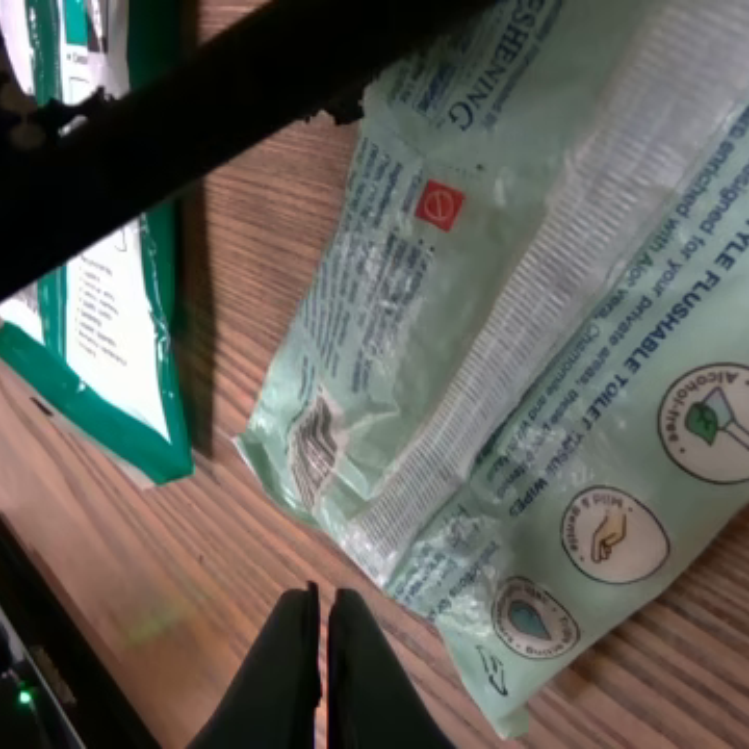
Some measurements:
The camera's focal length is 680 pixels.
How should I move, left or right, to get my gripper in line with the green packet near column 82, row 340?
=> left
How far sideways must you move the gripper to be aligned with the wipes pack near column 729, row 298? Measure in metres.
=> 0.042 right
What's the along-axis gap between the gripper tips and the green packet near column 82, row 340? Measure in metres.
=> 0.134
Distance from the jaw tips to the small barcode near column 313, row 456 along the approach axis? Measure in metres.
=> 0.036
